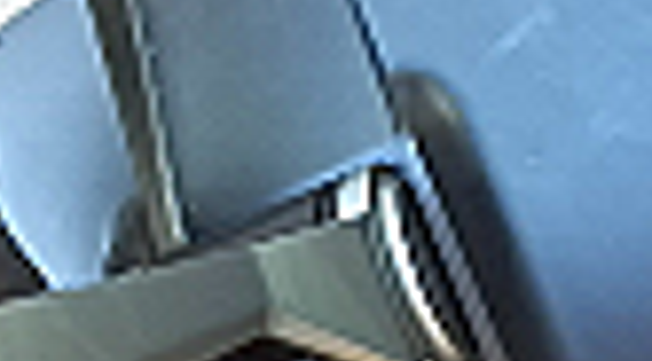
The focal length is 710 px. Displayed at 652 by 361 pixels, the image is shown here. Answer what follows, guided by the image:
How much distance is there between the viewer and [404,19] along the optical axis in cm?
43.5

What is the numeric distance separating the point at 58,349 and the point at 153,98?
0.407 m

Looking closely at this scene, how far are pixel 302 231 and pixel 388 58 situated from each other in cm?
17.8

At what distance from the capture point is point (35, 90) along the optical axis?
572 mm

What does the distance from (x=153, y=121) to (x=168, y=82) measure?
33mm

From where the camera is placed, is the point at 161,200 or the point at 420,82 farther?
the point at 161,200

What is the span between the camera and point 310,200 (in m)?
0.368

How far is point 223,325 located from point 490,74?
24.1cm

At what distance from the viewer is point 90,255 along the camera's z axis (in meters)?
0.528

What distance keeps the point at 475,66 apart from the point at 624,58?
8.1 cm

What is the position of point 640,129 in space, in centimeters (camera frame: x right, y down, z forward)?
(16.7, -2.7, 36.9)

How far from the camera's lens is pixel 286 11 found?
50.0cm

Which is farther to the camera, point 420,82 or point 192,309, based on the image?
point 420,82

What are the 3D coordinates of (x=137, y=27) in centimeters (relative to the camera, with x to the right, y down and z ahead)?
(-15.1, -12.3, 57.6)

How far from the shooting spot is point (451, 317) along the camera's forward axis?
350 millimetres

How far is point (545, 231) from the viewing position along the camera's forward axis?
0.378 m

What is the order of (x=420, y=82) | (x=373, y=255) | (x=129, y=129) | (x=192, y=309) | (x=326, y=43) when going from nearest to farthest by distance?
(x=192, y=309), (x=373, y=255), (x=420, y=82), (x=326, y=43), (x=129, y=129)

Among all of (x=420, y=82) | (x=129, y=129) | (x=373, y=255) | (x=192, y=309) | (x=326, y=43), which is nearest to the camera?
(x=192, y=309)

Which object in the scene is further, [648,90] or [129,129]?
[129,129]

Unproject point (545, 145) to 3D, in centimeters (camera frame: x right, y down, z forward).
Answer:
(12.1, -2.0, 38.6)

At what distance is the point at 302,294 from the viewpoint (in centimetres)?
27.6

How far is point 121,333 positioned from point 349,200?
17.6 cm

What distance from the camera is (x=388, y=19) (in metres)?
0.440
